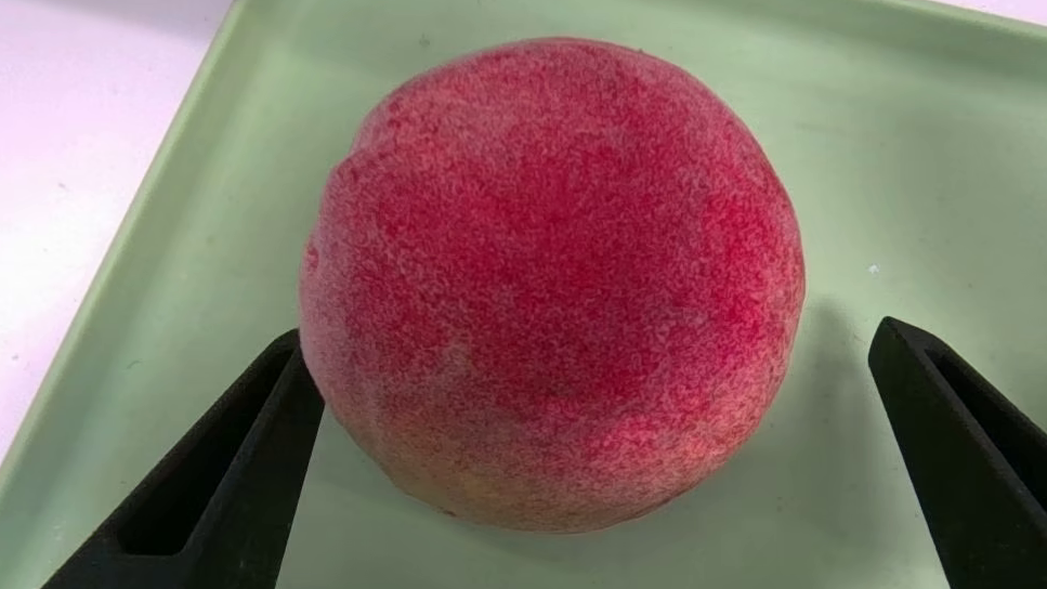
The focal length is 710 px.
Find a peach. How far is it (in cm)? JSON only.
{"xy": [550, 279], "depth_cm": 7.4}
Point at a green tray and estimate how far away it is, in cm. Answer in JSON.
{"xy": [925, 140], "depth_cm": 15.1}
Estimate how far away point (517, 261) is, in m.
0.07
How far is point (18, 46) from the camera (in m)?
0.18
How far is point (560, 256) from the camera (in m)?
0.07
